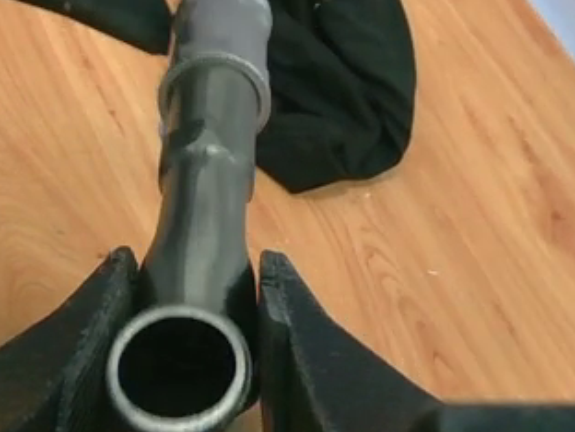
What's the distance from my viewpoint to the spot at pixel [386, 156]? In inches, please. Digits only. 20.7
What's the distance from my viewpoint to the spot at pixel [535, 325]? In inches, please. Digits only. 21.1
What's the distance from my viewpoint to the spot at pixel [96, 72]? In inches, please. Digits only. 18.7
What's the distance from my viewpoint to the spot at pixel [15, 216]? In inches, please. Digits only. 15.9
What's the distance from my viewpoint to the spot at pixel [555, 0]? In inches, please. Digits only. 29.2
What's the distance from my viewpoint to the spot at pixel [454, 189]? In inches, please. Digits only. 22.3
